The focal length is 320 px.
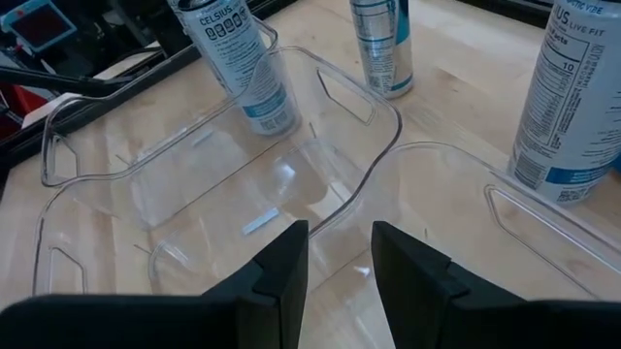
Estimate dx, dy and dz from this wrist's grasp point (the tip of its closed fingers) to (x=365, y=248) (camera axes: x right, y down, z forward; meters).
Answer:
(0.033, 0.042, 0.152)

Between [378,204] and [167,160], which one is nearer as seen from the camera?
[378,204]

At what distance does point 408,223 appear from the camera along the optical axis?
0.264 m

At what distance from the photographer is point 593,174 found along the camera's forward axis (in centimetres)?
20.2

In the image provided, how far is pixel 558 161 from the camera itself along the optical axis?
0.198 meters

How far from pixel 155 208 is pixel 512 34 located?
461 millimetres

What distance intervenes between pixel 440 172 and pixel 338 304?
0.146 metres

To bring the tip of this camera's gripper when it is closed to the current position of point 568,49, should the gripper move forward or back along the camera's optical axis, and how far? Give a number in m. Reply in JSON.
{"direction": "forward", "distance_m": 0.041}

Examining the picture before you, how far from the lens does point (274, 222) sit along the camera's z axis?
0.304 metres

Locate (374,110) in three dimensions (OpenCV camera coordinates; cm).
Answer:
(6.8, -7.4, 35.3)

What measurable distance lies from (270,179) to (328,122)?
9.5 centimetres

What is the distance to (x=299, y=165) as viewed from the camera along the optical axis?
0.338 m

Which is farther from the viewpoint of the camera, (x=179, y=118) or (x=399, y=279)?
(x=179, y=118)

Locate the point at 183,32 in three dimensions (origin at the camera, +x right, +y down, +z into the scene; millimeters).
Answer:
(-230, -254, 553)

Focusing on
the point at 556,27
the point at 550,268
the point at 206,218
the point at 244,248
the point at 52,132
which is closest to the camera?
the point at 556,27

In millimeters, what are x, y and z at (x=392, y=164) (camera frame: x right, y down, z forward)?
(76, -11, 304)

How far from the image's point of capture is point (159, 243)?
1.088ft

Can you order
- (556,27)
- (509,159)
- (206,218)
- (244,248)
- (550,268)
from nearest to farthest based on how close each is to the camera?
(556,27) → (550,268) → (509,159) → (244,248) → (206,218)

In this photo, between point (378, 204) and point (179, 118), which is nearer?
point (378, 204)

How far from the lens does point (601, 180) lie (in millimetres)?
216

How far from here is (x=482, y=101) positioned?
316mm

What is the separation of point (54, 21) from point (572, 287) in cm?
292.4

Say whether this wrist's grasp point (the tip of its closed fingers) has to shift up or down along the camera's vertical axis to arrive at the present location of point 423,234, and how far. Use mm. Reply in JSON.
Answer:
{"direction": "down", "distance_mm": 29}

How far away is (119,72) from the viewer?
2.044 ft

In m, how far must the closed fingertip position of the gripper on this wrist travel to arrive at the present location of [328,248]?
0.167

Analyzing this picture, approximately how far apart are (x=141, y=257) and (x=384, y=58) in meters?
0.325

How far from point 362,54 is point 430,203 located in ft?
0.532
